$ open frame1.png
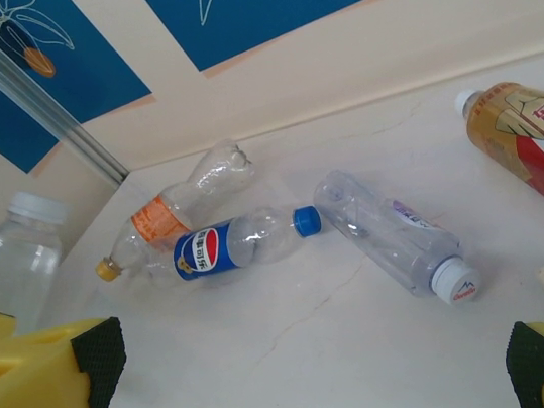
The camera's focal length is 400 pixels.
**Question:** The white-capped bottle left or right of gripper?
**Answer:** right

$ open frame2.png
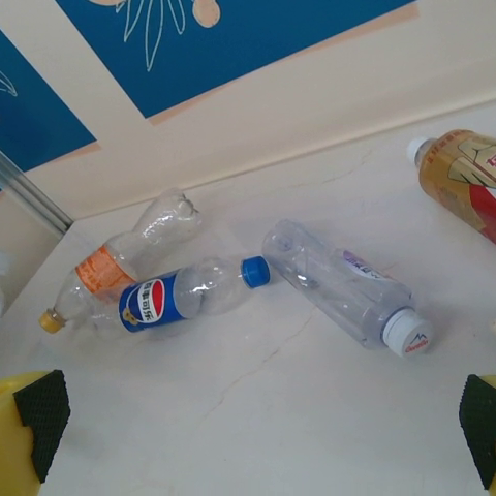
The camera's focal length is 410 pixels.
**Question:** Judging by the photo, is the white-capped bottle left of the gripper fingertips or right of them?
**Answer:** right

